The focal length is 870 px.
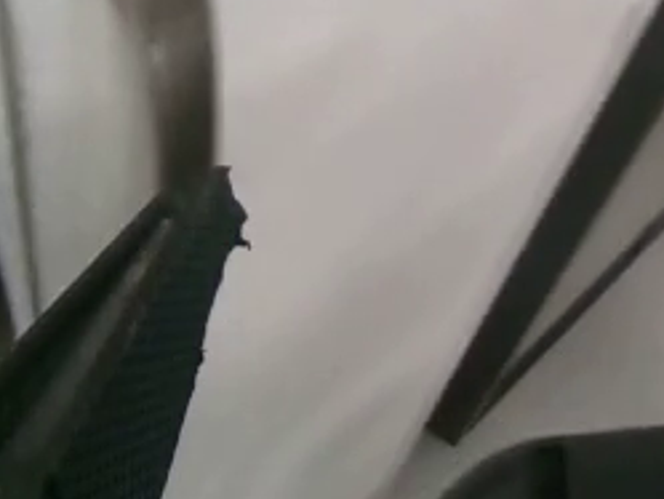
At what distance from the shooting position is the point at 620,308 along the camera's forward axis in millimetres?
969

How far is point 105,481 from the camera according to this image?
0.306 feet

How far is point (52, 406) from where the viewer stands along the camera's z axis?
0.296ft

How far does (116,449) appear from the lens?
0.312ft

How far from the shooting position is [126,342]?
98 mm

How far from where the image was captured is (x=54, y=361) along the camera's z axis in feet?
0.316
